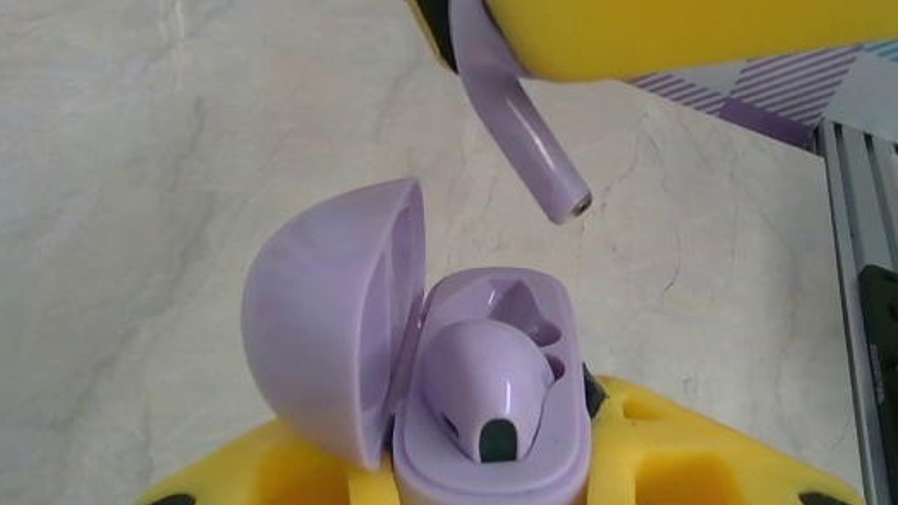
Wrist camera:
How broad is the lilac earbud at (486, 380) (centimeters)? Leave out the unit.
1.3
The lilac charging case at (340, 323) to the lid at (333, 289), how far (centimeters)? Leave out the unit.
0.4
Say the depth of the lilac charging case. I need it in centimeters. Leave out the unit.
6.1
